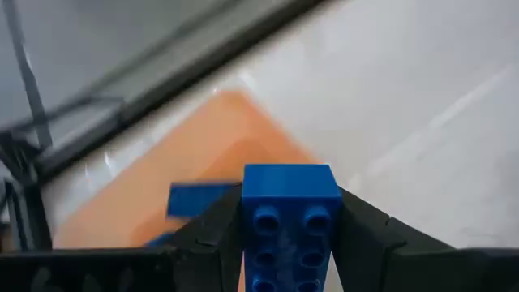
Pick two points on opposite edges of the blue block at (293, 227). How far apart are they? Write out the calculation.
True span ≈ 2.8 cm
Edge pixels: (244, 227), (332, 227)
Span in the image = 332 - 244 = 88 px
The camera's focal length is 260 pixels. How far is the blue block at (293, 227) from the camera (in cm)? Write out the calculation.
Depth = focal length * true span / span in the image = 260 * 2.8 / 88 = 8.3 cm
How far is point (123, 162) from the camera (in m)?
0.30
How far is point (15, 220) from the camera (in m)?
0.28
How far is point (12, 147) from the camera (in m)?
0.29
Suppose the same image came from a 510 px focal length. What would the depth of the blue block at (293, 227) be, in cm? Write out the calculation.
Depth = focal length * true span / span in the image = 510 * 2.8 / 88 = 16.2 cm
